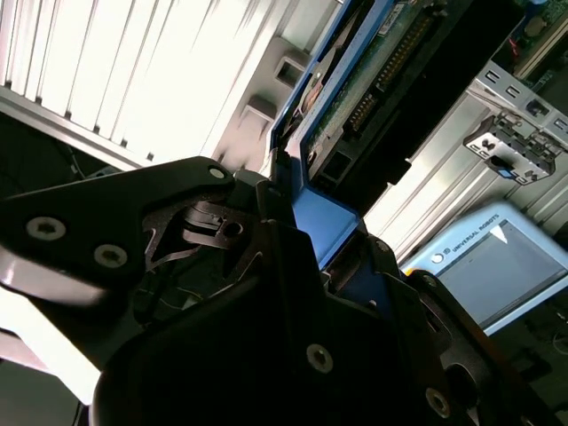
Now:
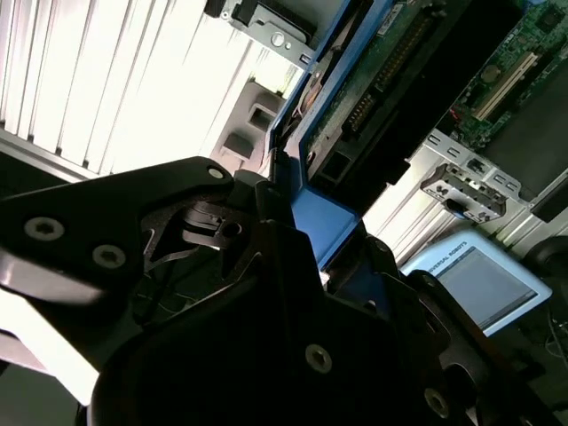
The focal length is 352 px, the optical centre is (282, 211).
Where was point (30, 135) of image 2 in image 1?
[38, 97]
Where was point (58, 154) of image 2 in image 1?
[67, 118]
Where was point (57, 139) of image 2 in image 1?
[66, 103]
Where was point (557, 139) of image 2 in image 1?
out of view
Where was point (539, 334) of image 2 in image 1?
[545, 330]
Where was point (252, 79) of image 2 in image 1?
[278, 34]
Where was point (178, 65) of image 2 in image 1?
[200, 18]
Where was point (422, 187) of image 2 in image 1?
[464, 143]
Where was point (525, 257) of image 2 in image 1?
[557, 233]
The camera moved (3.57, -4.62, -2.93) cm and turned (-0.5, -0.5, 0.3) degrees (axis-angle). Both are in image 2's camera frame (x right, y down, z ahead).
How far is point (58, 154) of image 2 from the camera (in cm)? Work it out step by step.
In image 1: (67, 118)
Lens distortion: small
With the camera's turn undone = (67, 118) rotated by (0.5, 0.5, -0.3) degrees = (70, 116)
Shift in y = 116 - 154 = -38 px
Pixels from centre = 116 - 211 = -95 px
Depth = (focal length * move down - pixels from centre * move ahead) / shift = (352 * (-4.62) - (-95) * (-2.93)) / (-38) = (-1626.24 - 278.35) / (-38) = -1904.59 / (-38) = 50.1 cm
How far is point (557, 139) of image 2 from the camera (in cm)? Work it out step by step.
In image 1: out of view, so can't triangulate
Depth by eye ≈ 34.5 cm
